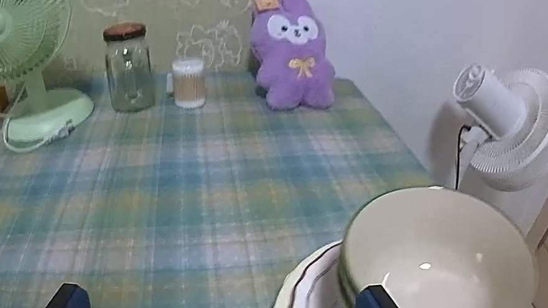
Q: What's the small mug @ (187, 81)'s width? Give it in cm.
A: 6
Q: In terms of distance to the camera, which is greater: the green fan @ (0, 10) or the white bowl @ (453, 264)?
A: green fan
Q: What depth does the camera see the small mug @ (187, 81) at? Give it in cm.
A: 61
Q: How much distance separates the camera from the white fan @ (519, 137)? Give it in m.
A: 0.60
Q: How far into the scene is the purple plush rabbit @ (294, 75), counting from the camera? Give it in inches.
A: 24
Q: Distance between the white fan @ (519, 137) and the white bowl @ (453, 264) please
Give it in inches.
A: 23
